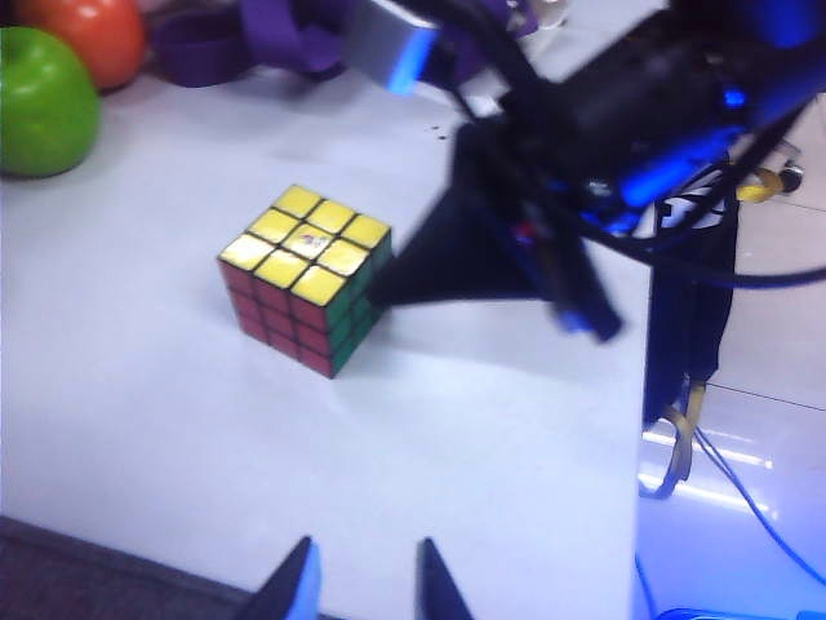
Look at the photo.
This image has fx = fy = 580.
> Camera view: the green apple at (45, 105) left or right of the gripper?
left
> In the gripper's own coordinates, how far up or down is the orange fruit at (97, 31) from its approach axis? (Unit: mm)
55 mm up
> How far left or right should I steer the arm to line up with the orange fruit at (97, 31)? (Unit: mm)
199 mm left
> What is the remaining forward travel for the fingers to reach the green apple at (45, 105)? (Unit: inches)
10.7 in
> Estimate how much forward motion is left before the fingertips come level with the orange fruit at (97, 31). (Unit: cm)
34.1 cm
